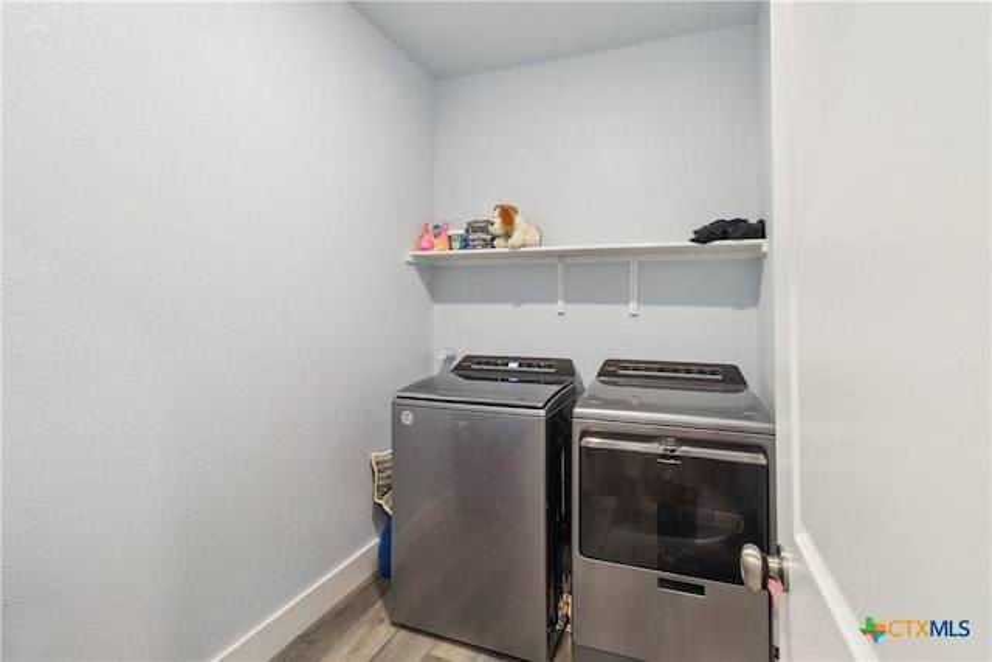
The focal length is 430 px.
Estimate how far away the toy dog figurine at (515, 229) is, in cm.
225.0
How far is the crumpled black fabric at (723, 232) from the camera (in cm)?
184.8
